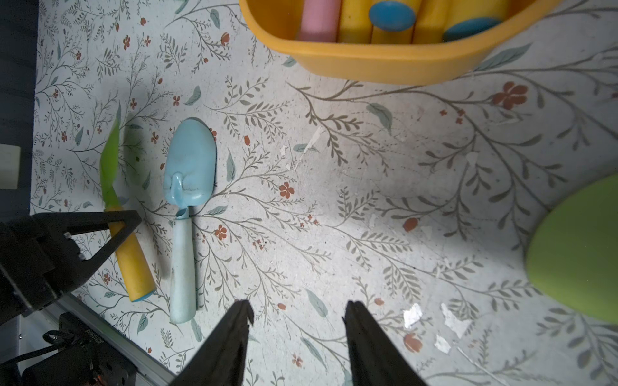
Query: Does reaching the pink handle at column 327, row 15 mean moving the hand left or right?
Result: From what I can see, right.
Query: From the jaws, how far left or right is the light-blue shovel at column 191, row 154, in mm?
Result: From here, 115 millimeters left.
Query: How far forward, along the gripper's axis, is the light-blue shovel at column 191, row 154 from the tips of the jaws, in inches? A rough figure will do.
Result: 6 inches more.
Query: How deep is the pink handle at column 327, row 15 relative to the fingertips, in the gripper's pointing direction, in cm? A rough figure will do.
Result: Around 11 centimeters to go.
